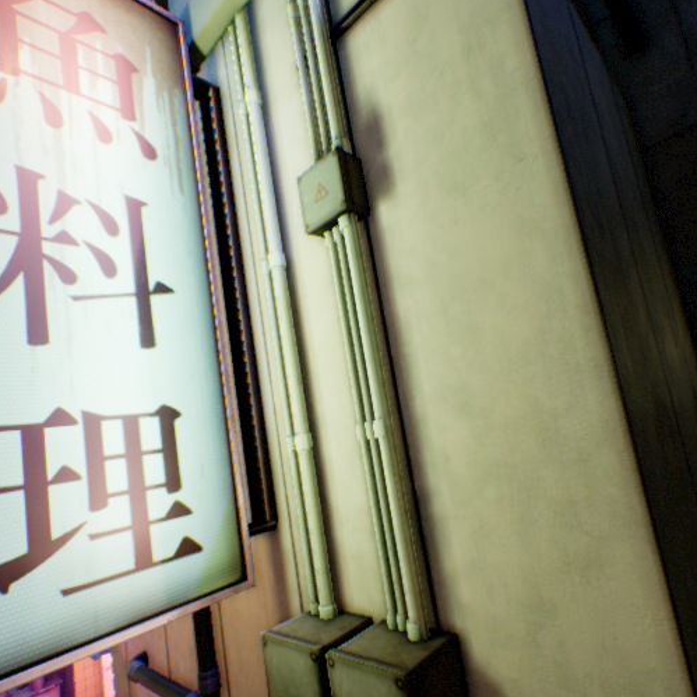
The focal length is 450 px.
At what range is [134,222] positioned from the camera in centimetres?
236

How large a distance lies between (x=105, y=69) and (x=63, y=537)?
7.72 ft

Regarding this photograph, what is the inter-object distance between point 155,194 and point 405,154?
137 centimetres

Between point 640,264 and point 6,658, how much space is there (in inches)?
130

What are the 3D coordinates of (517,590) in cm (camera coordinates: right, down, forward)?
(64, 92, 163)

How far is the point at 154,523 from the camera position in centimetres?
203

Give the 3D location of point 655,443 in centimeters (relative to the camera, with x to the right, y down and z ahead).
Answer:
(118, 37, 168)

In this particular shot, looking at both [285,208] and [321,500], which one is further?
[285,208]

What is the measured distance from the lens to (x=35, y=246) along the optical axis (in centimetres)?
200

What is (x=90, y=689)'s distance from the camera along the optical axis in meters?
7.23

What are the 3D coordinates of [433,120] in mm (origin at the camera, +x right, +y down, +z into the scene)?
(367, -970, 1976)

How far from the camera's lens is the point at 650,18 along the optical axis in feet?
12.0

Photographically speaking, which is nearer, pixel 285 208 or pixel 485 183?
pixel 485 183

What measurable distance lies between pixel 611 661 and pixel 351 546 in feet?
3.85

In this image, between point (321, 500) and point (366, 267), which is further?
point (321, 500)

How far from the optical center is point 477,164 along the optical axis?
1.83m

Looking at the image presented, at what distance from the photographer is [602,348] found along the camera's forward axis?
58.2 inches

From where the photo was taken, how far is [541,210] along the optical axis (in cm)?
164

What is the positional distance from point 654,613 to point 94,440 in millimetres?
2201

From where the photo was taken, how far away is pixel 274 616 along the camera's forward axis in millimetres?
2619

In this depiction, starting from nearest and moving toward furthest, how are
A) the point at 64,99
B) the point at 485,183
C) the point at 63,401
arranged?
the point at 485,183 → the point at 63,401 → the point at 64,99

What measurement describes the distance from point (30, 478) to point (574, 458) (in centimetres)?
206

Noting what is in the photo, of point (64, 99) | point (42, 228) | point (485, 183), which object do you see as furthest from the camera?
point (64, 99)
